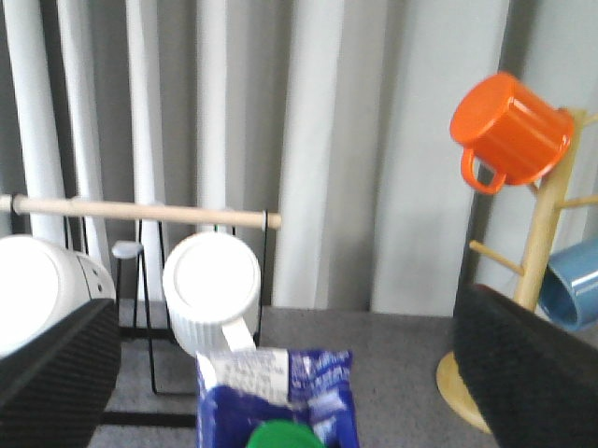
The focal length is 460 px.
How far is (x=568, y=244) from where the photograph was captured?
1.942ft

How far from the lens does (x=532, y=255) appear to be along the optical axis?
422 mm

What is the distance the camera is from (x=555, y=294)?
45.2 cm

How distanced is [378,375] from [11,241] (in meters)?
0.362

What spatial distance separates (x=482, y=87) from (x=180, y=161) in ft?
1.141

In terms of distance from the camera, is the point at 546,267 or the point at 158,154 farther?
the point at 158,154

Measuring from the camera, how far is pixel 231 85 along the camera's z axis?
49.4 centimetres

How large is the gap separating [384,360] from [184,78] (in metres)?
0.387

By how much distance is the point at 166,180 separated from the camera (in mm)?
568

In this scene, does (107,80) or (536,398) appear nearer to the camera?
(536,398)

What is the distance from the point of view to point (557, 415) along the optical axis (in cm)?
6.9

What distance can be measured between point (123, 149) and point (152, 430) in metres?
0.313

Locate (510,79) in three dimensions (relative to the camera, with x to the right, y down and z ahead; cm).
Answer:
(15.8, -9.3, 34.7)

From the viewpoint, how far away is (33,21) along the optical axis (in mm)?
470

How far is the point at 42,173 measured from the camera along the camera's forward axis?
0.526 meters

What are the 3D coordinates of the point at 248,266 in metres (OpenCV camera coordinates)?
(-0.040, 0.049, 0.356)

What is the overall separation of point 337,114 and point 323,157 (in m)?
0.050

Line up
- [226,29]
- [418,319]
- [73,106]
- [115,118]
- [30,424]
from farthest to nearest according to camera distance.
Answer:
[418,319], [115,118], [73,106], [226,29], [30,424]

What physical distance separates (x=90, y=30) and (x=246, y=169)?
0.220 metres

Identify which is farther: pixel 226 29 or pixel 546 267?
pixel 226 29

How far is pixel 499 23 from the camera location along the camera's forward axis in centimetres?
46.7

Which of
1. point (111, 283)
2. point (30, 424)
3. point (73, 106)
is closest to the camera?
point (30, 424)

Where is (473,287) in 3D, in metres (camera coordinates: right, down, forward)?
(0.035, 0.017, 0.094)
